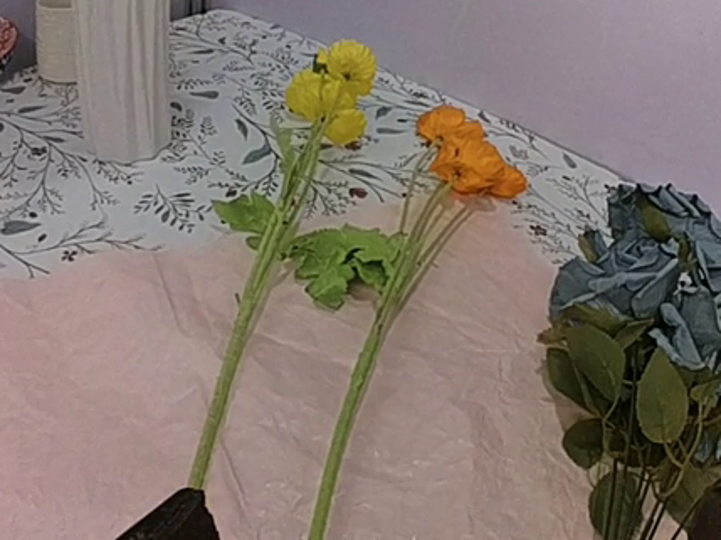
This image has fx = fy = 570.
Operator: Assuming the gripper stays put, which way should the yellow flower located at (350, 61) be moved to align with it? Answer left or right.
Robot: Right
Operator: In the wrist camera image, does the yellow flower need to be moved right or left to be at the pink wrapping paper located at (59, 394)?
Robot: Left
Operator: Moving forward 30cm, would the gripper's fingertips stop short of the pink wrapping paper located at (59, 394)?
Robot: No
